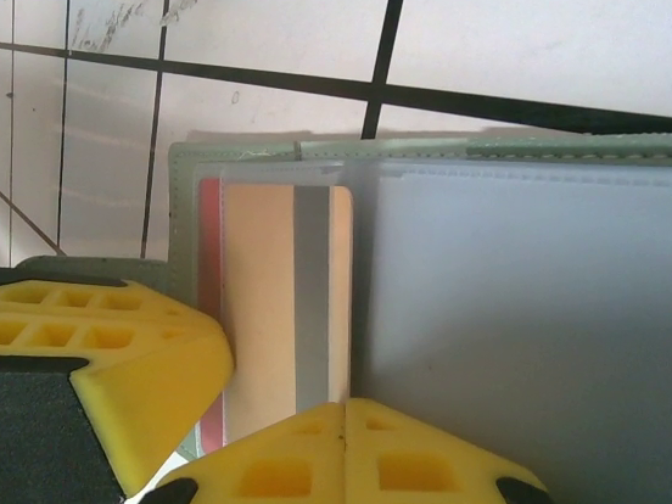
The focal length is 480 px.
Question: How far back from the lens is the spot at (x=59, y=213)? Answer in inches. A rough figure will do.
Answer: 10 in

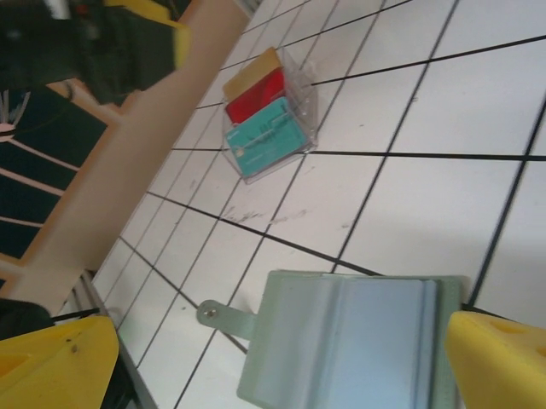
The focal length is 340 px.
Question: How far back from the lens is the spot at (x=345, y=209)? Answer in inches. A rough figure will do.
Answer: 11 in

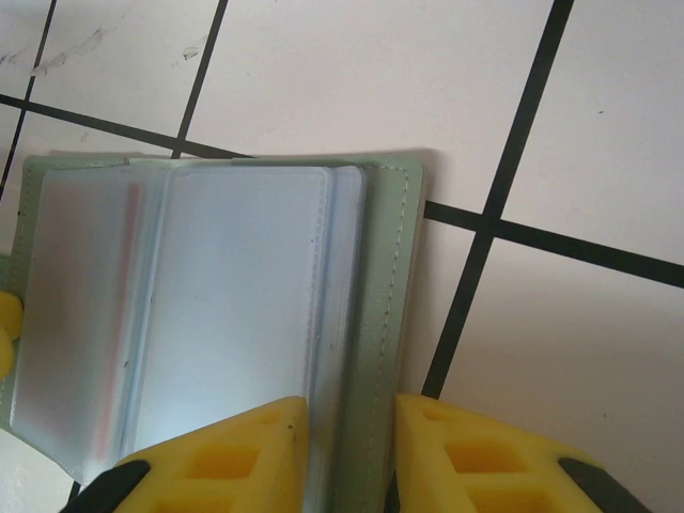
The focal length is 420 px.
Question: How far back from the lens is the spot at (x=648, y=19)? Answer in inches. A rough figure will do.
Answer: 3 in

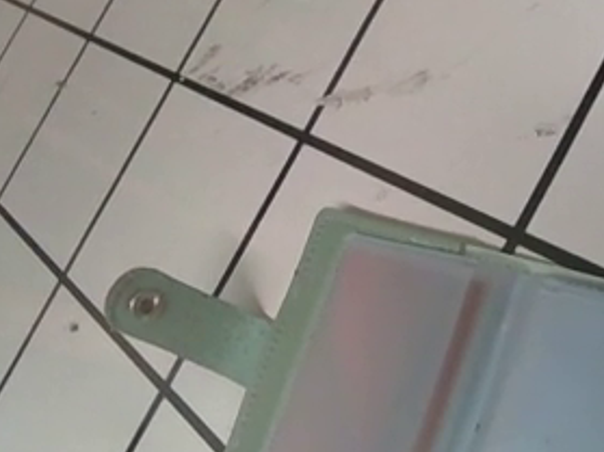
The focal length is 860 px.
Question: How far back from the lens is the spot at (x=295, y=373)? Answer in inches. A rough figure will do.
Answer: 10 in

